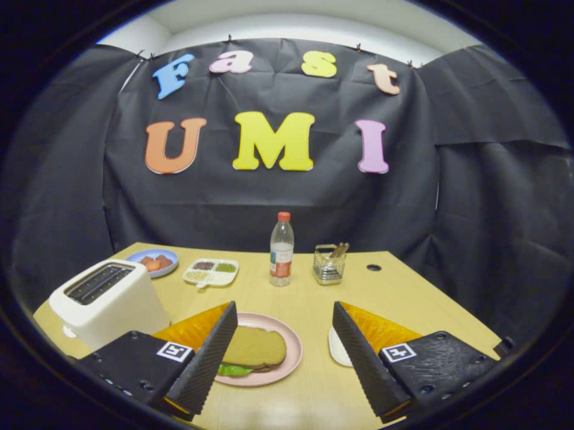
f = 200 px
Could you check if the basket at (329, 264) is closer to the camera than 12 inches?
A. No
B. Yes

A

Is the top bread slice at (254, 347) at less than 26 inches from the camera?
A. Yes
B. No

A

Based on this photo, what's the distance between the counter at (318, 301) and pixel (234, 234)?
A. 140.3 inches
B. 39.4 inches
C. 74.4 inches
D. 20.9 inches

D

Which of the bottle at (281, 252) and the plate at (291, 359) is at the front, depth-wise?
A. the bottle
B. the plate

B

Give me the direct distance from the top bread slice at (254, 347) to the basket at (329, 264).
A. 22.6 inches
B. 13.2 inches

B

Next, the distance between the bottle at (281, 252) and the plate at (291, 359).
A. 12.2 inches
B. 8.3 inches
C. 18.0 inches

A

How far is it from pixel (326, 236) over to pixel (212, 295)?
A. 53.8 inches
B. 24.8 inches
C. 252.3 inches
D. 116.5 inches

B

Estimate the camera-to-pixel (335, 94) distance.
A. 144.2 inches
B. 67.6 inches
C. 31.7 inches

C

